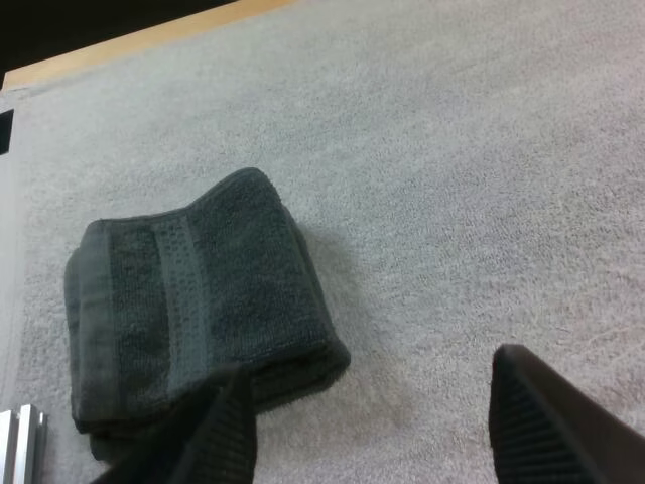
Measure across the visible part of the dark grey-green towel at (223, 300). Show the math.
True size ≈ 13.9 cm
Edge pixels: (71, 354), (312, 269)
Apparent size = sqrt((312 - 71)^2 + (354 - 269)^2) = 256 px
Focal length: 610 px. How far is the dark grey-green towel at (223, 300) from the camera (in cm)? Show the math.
Distance from the camera = focal length * true size / apparent size = 610 * 13.9 / 256 = 33.1 cm
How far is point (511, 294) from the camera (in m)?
0.361
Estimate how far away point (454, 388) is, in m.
0.329
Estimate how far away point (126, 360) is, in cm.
31.8
